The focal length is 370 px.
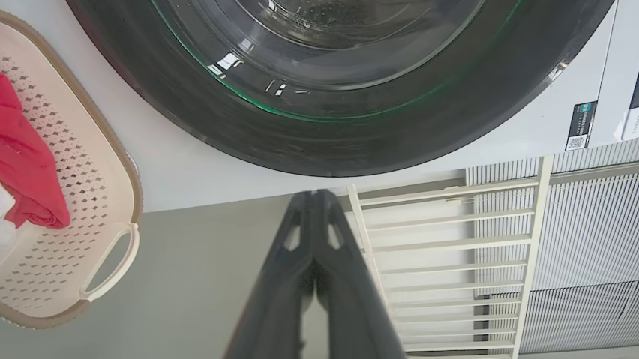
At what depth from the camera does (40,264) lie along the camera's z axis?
1.491 ft

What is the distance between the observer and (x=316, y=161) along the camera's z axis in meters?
0.43

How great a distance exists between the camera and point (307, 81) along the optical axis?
0.43m

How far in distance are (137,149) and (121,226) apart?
114 mm

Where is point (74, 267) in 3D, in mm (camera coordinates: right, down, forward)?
(-316, 113, 463)

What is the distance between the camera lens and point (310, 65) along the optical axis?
429mm

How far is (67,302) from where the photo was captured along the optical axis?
1.381 feet

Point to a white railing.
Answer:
[449,270]

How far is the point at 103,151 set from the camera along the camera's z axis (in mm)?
470

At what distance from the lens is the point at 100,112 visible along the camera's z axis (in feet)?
1.49

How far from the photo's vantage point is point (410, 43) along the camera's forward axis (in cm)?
40.1

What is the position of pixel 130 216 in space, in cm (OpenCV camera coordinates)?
(-26.6, 5.1, 50.8)

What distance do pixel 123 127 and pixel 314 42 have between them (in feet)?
0.88

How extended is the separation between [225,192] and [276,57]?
19.5 cm

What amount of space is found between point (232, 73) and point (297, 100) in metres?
0.08
